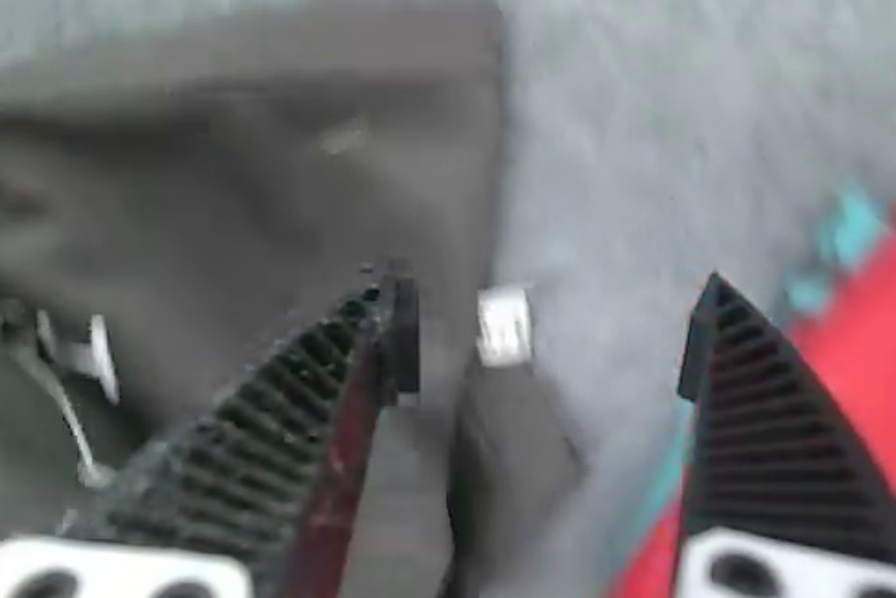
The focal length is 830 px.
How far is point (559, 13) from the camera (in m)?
0.19
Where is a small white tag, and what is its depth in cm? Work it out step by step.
Position in the image: (504, 323)
Endpoints: (501, 287), (506, 368)
Size in pixels = √((506 - 501)² + (368 - 287)²) = 81 px
Real size ≈ 2.1 cm
Depth = focal length × real size / size in pixels = 830 × 2.1 / 81 = 21.5 cm
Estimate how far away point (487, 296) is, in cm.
20.7
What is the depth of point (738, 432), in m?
0.10
